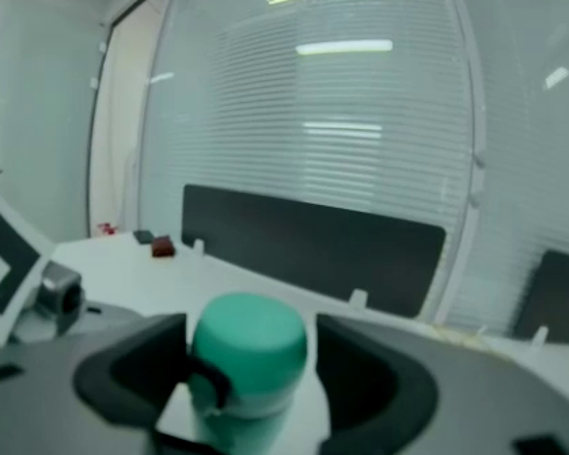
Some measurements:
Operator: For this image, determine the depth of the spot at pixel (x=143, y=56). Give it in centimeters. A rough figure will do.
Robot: 141
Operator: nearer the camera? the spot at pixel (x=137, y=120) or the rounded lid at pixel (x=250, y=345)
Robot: rounded lid at pixel (x=250, y=345)
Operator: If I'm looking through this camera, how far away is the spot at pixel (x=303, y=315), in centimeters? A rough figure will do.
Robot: 47
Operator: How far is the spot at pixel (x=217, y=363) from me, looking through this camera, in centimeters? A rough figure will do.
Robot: 7
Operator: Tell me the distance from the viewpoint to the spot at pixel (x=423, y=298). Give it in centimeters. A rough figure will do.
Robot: 47
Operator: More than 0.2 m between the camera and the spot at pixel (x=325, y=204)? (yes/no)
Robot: yes
